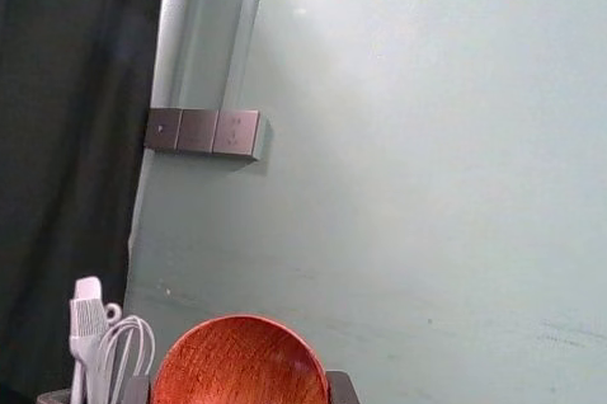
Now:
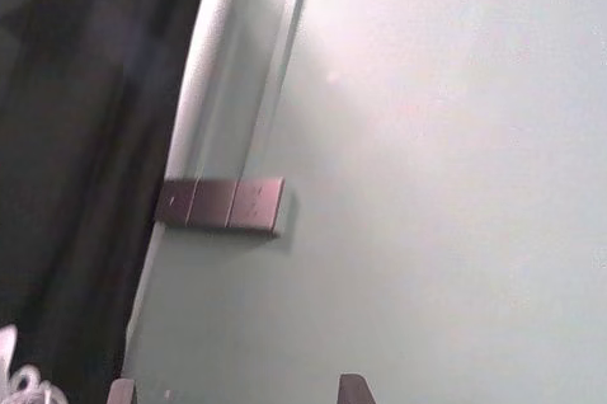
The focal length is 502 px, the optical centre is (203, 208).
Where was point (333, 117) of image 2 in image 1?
[301, 53]
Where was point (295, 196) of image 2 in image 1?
[269, 125]
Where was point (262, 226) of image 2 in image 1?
[242, 154]
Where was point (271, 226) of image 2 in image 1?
[250, 154]
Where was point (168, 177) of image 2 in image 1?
[154, 105]
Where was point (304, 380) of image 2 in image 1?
[279, 277]
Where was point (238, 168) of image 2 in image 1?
[217, 100]
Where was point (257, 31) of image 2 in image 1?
out of view
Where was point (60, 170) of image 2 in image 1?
[59, 110]
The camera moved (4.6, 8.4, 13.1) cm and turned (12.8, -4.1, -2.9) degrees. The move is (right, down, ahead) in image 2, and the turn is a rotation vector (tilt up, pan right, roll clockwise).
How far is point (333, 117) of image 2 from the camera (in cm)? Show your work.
Same point in image 1: (301, 53)
Lens distortion: small
Without the rotation = (301, 53) rotated by (-12.8, 4.1, 2.9) degrees = (339, 174)
Disparity in y = 174 - 117 = 57 px
Pixels from centre = 174 - 208 = -34 px
Depth = (focal length * move down - pixels from centre * move ahead) / disparity = (502 * 8.4 - (-34) * 13.1) / 57 = (4216.8 - (-445.4)) / 57 = 4662.2 / 57 = 81.8 cm
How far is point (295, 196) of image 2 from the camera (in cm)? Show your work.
Same point in image 1: (269, 125)
Lens distortion: small
Without the rotation = (269, 125) rotated by (-12.8, 4.1, 2.9) degrees = (306, 242)
Disparity in y = 242 - 196 = 46 px
Pixels from centre = 242 - 208 = 34 px
Depth = (focal length * move down - pixels from centre * move ahead) / disparity = (502 * 8.4 - 34 * 13.1) / 46 = (4216.8 - 445.4) / 46 = 3771.4 / 46 = 82.0 cm
